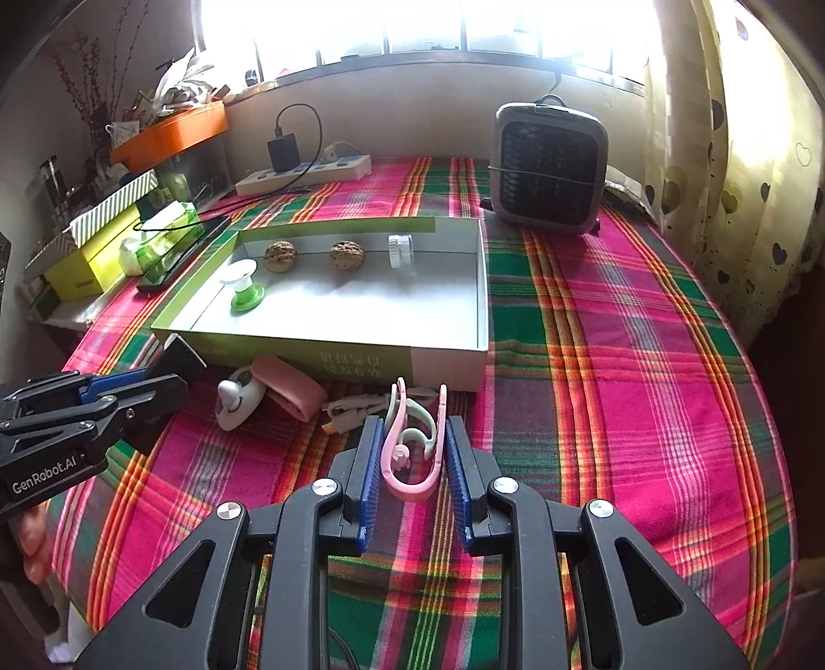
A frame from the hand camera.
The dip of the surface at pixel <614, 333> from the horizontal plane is 0 degrees.
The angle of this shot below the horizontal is 46 degrees.
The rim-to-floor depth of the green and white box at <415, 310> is 0.035 m.
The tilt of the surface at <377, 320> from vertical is 90 degrees.
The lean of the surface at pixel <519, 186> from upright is 5 degrees.
